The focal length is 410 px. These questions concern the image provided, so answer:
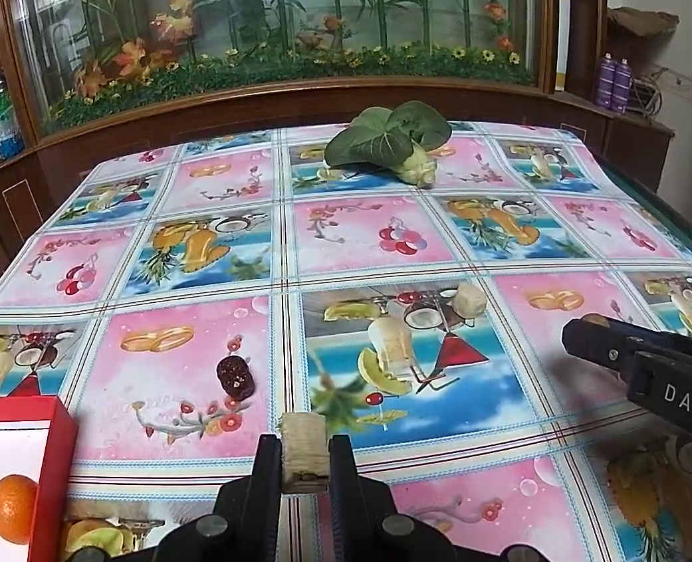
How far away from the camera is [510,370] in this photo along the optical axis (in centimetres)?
22.3

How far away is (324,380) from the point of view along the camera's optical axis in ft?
0.715

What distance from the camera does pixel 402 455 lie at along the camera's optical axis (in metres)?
0.181

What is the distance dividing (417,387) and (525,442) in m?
0.066

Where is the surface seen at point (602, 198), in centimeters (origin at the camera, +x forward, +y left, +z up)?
(44.0, -32.5, 11.5)

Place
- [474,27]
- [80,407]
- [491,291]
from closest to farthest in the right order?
[80,407]
[491,291]
[474,27]

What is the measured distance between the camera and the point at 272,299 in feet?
0.896

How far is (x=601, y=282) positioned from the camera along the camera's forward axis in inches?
11.59

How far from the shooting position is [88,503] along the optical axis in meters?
0.150

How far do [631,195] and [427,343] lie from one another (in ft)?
1.459

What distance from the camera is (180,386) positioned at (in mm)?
214

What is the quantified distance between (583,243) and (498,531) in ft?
0.963

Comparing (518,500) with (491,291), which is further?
(491,291)

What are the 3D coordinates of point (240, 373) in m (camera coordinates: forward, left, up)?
(0.206, 0.055, -0.048)

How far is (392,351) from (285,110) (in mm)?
1066

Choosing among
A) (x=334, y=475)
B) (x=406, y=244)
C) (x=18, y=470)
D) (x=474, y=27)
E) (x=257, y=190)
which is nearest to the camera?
(x=334, y=475)

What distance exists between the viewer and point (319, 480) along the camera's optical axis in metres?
0.104

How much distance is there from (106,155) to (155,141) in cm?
17.2

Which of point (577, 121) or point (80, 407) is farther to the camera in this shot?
point (577, 121)

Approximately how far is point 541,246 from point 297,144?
318mm

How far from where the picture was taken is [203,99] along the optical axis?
106.0 cm

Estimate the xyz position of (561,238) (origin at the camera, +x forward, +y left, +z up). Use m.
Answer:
(0.351, -0.204, 0.046)

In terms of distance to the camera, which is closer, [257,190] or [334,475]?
[334,475]
